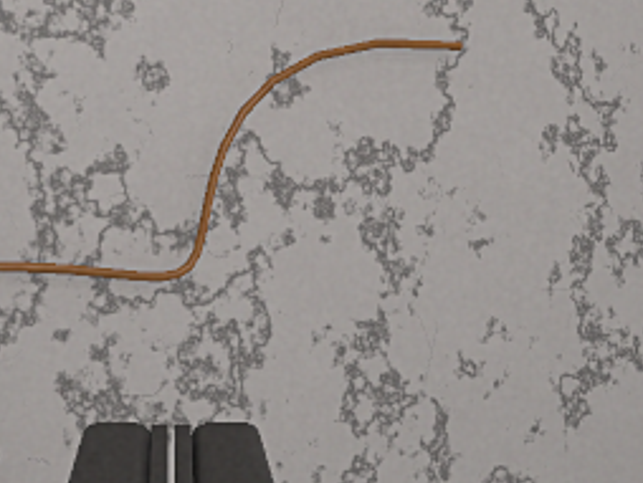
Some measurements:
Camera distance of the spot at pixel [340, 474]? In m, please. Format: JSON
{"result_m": 0.461}
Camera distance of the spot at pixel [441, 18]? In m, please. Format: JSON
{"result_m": 0.505}
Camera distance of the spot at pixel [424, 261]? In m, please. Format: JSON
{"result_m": 0.492}
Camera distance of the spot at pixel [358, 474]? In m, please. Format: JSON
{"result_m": 0.466}
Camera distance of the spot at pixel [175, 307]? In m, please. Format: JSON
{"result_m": 0.422}
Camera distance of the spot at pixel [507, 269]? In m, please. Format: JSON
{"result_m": 0.519}
